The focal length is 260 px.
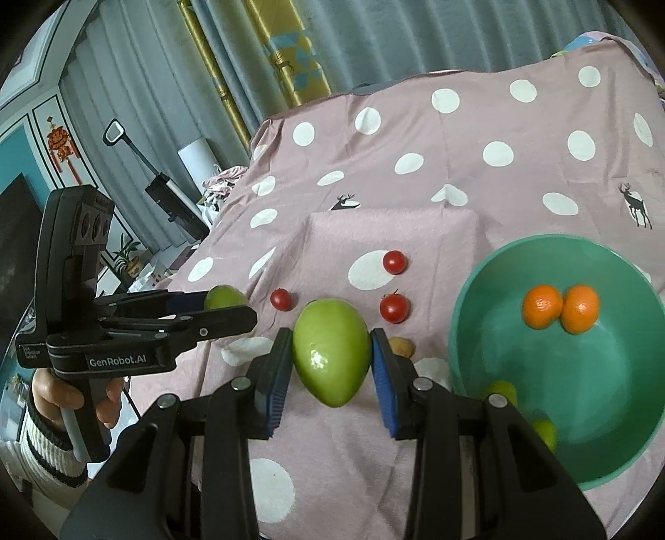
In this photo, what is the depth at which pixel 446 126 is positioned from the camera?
1.528 feet

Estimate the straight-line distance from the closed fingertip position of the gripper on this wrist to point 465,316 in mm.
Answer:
104

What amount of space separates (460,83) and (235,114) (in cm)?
102.3

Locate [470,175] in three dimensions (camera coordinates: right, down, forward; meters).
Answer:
(0.257, -0.179, 0.407)

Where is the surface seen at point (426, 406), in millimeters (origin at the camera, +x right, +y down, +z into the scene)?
(28, 41, 66)

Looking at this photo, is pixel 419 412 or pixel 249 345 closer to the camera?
pixel 419 412

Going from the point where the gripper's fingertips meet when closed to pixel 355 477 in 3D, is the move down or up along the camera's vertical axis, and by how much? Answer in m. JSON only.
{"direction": "down", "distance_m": 0.118}

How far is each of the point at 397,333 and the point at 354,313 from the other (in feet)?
0.499

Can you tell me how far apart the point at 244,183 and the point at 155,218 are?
65.29 inches

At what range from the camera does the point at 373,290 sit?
0.308m

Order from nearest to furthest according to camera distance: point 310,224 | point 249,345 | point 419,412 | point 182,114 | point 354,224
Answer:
point 419,412
point 249,345
point 354,224
point 310,224
point 182,114

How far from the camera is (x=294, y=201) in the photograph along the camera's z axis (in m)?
0.577

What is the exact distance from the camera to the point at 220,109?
103.0cm

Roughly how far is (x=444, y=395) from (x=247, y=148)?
4.504ft

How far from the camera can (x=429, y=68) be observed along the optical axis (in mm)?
682

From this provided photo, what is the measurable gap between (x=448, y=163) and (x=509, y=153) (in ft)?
0.456

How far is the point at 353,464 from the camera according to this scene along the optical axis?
150mm

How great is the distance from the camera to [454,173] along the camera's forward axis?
0.429 meters

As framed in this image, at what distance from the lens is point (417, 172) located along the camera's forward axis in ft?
1.562

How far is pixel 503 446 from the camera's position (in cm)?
4.4

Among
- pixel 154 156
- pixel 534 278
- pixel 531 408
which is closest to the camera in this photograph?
pixel 531 408

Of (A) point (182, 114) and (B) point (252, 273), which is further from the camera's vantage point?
(A) point (182, 114)

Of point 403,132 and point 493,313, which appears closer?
point 493,313

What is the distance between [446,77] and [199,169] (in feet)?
3.795

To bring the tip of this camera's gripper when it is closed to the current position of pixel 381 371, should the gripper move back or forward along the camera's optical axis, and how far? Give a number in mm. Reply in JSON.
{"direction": "back", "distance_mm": 37}

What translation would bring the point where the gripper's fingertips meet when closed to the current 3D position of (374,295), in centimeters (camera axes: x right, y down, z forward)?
(4.7, -0.7, 17.3)

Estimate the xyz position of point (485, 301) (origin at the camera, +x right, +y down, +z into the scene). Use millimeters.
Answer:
(129, 26, 190)
